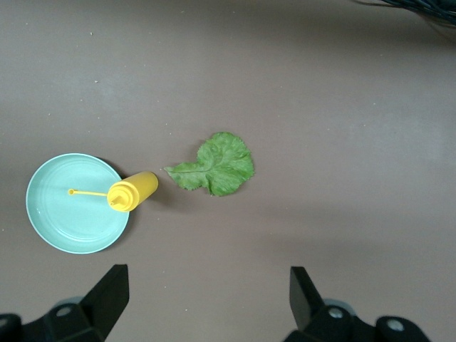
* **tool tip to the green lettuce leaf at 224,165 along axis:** 0.386 metres
